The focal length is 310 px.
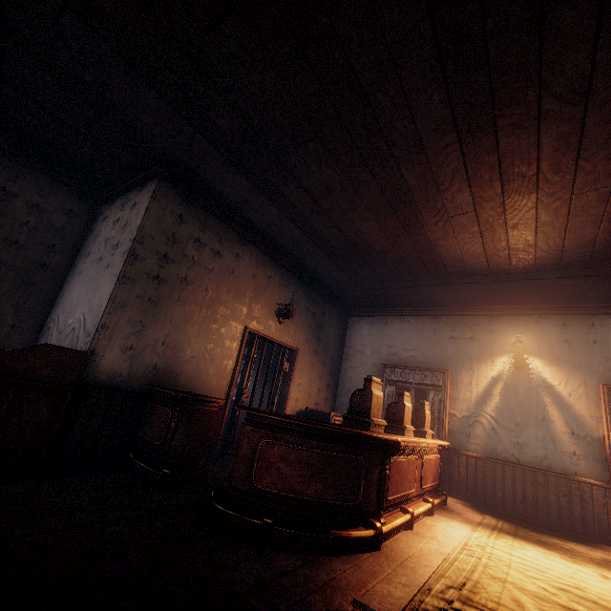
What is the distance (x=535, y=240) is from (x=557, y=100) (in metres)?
2.25

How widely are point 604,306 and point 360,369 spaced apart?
5.02 metres

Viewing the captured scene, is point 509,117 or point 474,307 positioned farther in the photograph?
point 474,307

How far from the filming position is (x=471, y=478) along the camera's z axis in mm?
5883

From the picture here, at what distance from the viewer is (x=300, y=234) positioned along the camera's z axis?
5449 mm

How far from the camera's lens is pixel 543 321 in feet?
20.3

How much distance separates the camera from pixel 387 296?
24.2 feet

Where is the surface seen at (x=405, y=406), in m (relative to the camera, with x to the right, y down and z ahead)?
(1.42, 1.43, 4.34)

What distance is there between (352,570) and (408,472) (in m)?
1.69

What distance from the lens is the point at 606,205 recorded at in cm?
355

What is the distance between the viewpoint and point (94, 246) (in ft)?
15.9

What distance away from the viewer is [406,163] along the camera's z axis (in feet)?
11.6

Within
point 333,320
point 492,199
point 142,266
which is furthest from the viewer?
point 333,320

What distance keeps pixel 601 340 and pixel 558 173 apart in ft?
13.5

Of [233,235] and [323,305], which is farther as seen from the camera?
[323,305]

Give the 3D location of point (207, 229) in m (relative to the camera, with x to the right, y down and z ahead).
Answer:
(-1.58, -1.23, 4.94)

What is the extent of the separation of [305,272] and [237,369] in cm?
274

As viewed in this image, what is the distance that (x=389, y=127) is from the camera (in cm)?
314

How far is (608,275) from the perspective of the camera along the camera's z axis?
4.84 meters

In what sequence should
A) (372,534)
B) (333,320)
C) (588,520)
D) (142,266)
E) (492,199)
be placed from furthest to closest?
(333,320) > (588,520) > (142,266) > (492,199) > (372,534)

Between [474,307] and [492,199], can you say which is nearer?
[492,199]

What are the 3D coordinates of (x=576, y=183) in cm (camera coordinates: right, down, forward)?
(297, -134, 335)

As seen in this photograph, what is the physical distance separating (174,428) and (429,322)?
607 centimetres
